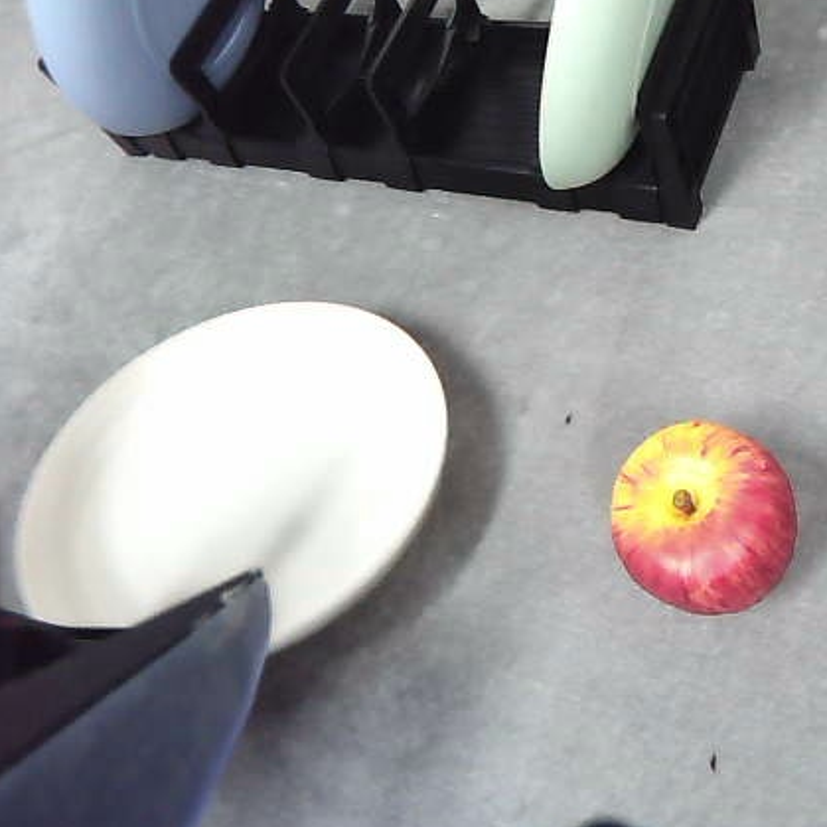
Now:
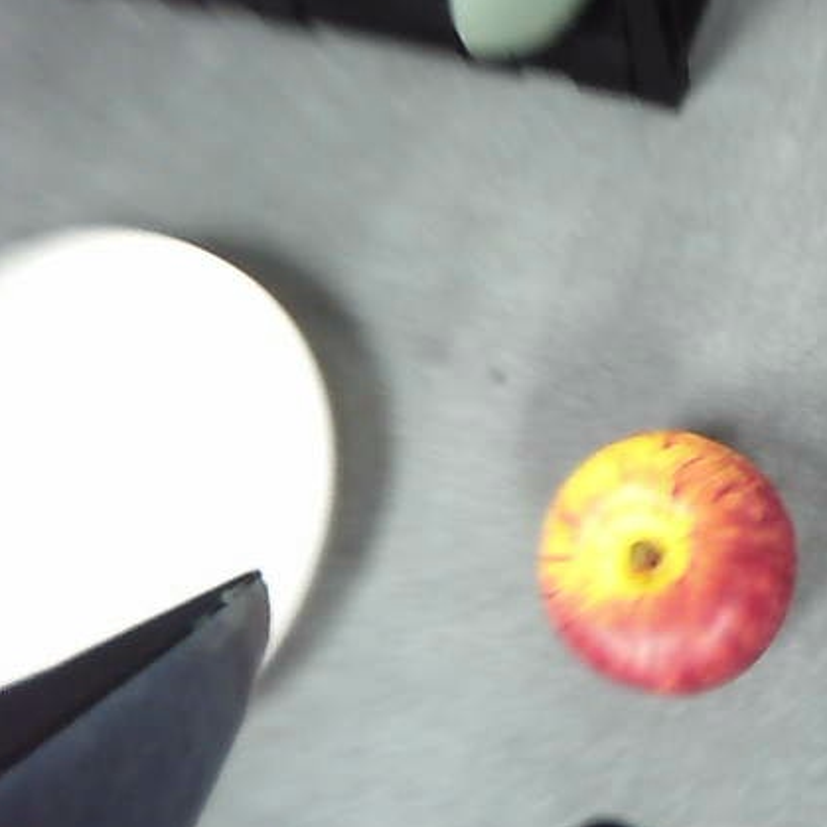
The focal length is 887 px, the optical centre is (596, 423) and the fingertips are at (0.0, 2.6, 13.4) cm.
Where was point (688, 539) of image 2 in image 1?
[714, 483]
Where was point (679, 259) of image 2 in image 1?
[701, 329]
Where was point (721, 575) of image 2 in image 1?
[738, 504]
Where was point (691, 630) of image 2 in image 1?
[719, 542]
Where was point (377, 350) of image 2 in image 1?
[475, 407]
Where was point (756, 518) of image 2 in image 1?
[761, 467]
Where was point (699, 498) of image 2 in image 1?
[720, 455]
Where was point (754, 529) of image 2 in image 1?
[760, 474]
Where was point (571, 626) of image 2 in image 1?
[633, 553]
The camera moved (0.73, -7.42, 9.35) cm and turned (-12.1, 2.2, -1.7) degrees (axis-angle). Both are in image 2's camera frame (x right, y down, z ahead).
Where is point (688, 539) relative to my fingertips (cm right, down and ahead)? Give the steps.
Same point in image 1: (714, 483)
Lens distortion: small
With the camera's turn undone = (714, 483) rotated by (12.1, -2.2, 1.7) degrees = (681, 298)
Disparity in y = 298 - 539 = -241 px
Pixels from centre = 298 - 423 = -125 px
Depth = (focal length * move down - pixels from centre * move ahead) / disparity = (887 * (-7.42) - (-125) * 9.35) / (-241) = (-6581.54 - (-1168.75)) / (-241) = -5412.79 / (-241) = 22.5 cm
Right of the camera = (x - centre x) * depth / focal length = (688 - 596) * 22.5 / 887 = 2.3 cm
Down from the camera = (y - centre y) * depth / focal length = (539 - 423) * 22.5 / 887 = 2.9 cm
Offset = (right, down, depth) - fingertips = (2.3, 2.9, 22.5) - (0.0, 2.6, 13.4) = (2.3, 0.3, 9.1) cm
Would the fingertips close on that exact spot? no
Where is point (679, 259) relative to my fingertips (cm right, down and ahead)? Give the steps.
Same point in image 1: (701, 329)
Lens distortion: small
With the camera's turn undone = (701, 329) rotated by (12.1, -2.2, 1.7) degrees = (676, 136)
Disparity in y = 136 - 259 = -123 px
Pixels from centre = 136 - 423 = -287 px
Depth = (focal length * move down - pixels from centre * move ahead) / disparity = (887 * (-7.42) - (-287) * 9.35) / (-123) = (-6581.54 - (-2683.45)) / (-123) = -3898.09 / (-123) = 31.7 cm
Right of the camera = (x - centre x) * depth / focal length = (679 - 596) * 31.7 / 887 = 3.0 cm
Down from the camera = (y - centre y) * depth / focal length = (259 - 423) * 31.7 / 887 = -5.9 cm
Offset = (right, down, depth) - fingertips = (3.0, -5.9, 31.7) - (0.0, 2.6, 13.4) = (3.0, -8.5, 18.3) cm
Would the fingertips close on that exact spot? no
